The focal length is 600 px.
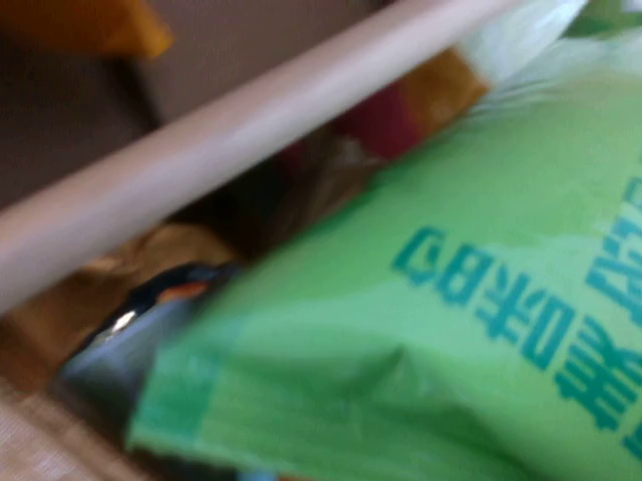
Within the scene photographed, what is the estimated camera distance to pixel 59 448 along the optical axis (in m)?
0.156

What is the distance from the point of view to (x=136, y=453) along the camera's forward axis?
6.57 inches

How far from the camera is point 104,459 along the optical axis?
0.159 metres

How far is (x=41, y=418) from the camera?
0.509 feet

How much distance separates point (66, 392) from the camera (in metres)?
0.161

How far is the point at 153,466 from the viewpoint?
168 millimetres

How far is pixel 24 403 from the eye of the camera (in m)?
0.154
